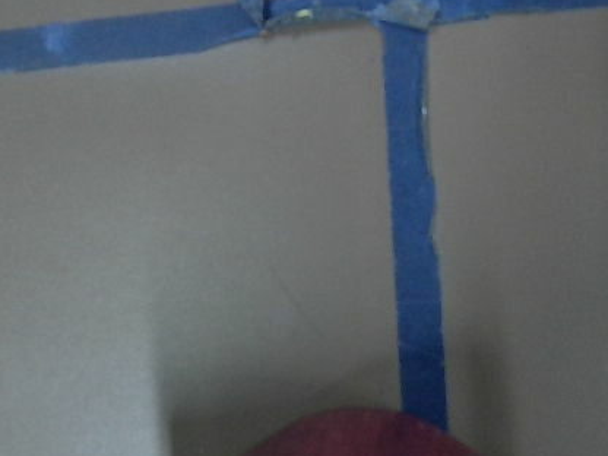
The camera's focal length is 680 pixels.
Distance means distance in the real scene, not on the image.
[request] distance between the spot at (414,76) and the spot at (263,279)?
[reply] Approx. 2.2 inches.
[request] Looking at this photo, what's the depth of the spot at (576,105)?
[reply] Approx. 5.8 inches.
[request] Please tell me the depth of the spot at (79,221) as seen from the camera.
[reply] Approx. 6.2 inches.
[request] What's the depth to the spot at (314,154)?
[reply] Approx. 6.0 inches.
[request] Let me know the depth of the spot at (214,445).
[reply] Approx. 6.0 inches.
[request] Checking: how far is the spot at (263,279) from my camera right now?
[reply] Approx. 6.0 inches.
